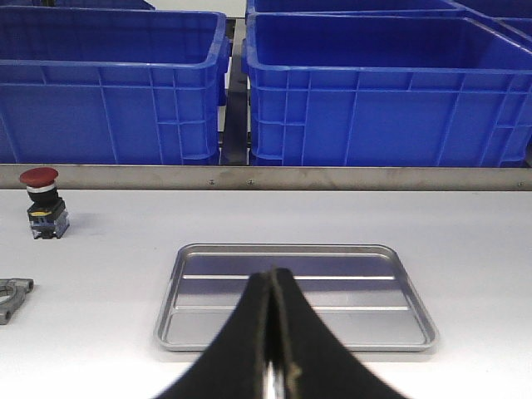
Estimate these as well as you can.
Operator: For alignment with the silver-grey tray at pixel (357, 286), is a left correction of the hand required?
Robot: Nope.
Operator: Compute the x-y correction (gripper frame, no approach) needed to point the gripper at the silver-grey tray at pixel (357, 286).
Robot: Right: 8.9 cm and down: 16.2 cm.
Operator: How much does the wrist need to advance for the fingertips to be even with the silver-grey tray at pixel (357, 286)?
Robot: About 25.1 cm.
